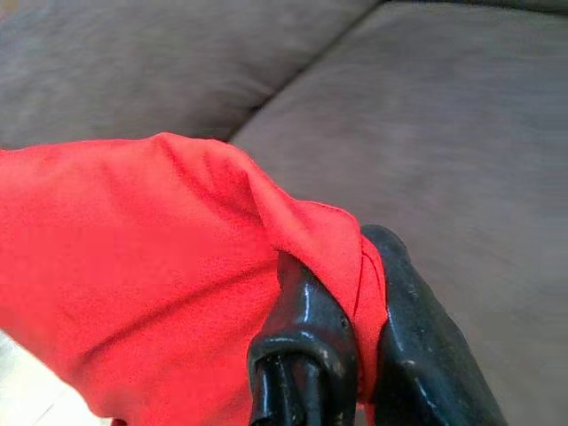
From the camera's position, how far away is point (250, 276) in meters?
0.109

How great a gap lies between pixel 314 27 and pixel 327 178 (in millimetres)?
258

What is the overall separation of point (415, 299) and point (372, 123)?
0.982 feet

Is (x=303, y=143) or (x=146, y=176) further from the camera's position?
(x=303, y=143)

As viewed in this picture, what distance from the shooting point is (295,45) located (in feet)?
1.460

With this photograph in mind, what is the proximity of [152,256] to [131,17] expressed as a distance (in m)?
0.319

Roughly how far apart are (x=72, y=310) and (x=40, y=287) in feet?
0.068

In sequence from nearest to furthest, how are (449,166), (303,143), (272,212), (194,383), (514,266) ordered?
(272,212) < (194,383) < (514,266) < (449,166) < (303,143)

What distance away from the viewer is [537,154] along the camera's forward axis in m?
0.289

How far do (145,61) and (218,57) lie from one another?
7.7cm

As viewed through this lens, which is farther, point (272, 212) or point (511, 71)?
point (511, 71)

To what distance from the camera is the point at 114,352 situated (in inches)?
5.21

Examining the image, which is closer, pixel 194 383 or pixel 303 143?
pixel 194 383

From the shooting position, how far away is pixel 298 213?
7.6cm

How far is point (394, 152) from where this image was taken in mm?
314

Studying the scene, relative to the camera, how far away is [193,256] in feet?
0.381

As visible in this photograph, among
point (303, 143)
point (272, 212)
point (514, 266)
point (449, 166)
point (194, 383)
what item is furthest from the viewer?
point (303, 143)

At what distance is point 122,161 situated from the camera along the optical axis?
5.45 inches

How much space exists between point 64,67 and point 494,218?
38.4 cm

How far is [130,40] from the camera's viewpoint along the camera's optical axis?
345mm

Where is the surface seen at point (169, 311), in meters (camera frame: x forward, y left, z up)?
(0.120, 0.038, -0.034)

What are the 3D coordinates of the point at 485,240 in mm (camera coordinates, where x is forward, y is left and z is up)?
(261, -148, -23)

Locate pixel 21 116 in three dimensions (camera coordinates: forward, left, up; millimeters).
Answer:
(308, 223, 79)
